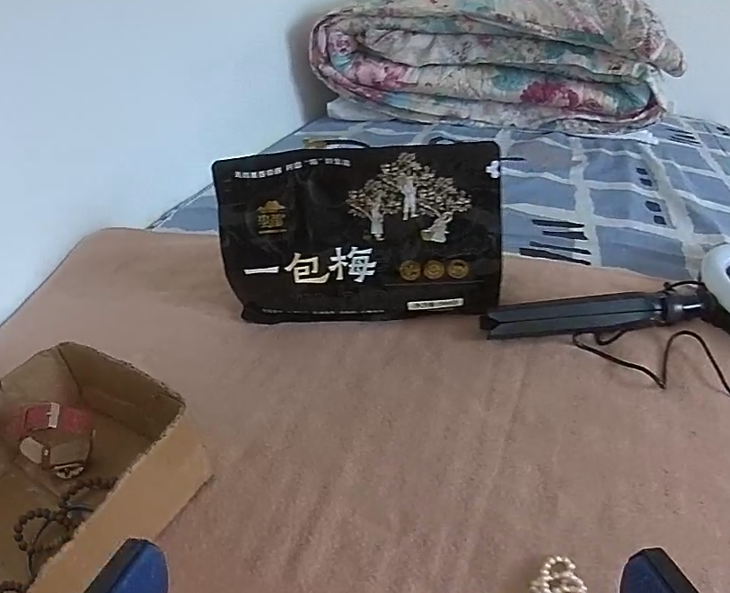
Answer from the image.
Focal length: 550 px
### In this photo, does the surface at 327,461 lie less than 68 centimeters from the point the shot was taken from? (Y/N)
Y.

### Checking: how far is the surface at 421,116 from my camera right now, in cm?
109.9 centimeters.

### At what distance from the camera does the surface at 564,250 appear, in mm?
601 millimeters.

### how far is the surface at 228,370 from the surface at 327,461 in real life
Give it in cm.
13.4 centimeters.

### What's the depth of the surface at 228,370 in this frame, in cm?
43.7 centimeters.

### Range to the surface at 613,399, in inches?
14.7 inches.

